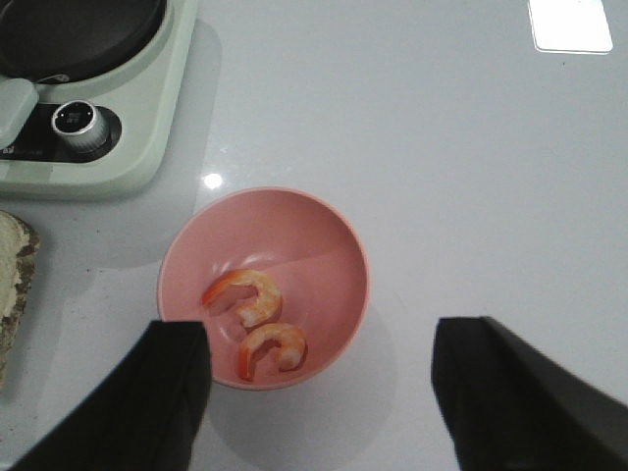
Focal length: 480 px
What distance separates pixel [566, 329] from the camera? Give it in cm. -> From the viewpoint of this photo, pixel [566, 329] is 34.6 centimetres away.
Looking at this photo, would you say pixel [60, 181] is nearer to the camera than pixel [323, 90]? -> Yep
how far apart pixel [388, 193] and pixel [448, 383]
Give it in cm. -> Between pixel [388, 193] and pixel [448, 383], the distance is 30.3 centimetres.
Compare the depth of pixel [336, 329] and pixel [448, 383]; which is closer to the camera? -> Looking at pixel [336, 329] and pixel [448, 383], what sits nearer the lens is pixel [448, 383].
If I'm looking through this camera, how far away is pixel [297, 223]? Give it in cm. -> From the viewpoint of this photo, pixel [297, 223] is 35.1 centimetres away.
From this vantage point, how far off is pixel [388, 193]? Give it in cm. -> The distance between the lens and pixel [388, 193] is 39.8 centimetres.
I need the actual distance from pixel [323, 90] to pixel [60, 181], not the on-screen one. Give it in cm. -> Straight-line distance, pixel [323, 90] to pixel [60, 181]: 23.3 centimetres.
